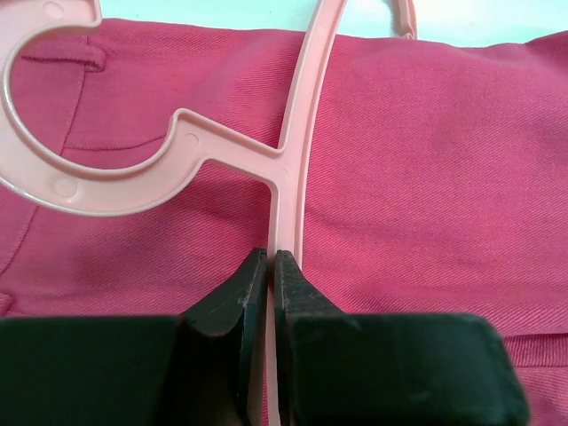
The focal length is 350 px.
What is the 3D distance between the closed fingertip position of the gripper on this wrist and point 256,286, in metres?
0.048

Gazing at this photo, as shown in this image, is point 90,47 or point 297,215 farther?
point 90,47

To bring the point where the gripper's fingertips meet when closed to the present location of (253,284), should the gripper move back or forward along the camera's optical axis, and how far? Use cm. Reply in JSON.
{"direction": "back", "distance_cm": 4.8}

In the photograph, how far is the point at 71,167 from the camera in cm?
11.1

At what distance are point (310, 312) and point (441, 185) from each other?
0.464 feet

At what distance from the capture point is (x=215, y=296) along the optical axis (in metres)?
0.092

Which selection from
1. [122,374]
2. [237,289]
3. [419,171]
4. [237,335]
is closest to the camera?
[122,374]

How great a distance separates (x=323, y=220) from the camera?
18.1cm

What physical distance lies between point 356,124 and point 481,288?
111mm

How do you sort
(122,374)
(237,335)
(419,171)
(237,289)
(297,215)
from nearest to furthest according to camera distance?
1. (122,374)
2. (237,335)
3. (237,289)
4. (297,215)
5. (419,171)

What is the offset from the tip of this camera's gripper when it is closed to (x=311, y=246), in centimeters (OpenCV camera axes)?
(1.8, -0.2, 2.8)

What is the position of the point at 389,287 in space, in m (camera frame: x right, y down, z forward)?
(0.053, 0.036, 0.179)

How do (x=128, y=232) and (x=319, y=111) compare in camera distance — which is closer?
(x=128, y=232)

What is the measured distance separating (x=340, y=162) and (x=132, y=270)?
0.395ft

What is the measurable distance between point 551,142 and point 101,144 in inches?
9.99

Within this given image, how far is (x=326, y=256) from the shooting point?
179 mm

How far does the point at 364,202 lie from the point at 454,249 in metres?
0.054

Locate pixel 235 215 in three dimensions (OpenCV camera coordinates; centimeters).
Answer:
(-2.5, -0.1, 17.2)

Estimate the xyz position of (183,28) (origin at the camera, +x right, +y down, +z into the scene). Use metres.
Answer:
(-0.065, -0.120, 0.218)

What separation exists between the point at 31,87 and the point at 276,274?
0.198m

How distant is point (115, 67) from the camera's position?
0.213 metres

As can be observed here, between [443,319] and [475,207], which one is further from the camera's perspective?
[475,207]

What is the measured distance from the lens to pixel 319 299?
0.090 m

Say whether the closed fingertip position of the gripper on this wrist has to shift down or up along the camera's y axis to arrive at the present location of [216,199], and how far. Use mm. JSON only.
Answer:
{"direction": "up", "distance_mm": 25}

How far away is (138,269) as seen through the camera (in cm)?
16.7

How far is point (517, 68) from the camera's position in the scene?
0.672 feet

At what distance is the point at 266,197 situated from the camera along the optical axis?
17.3cm
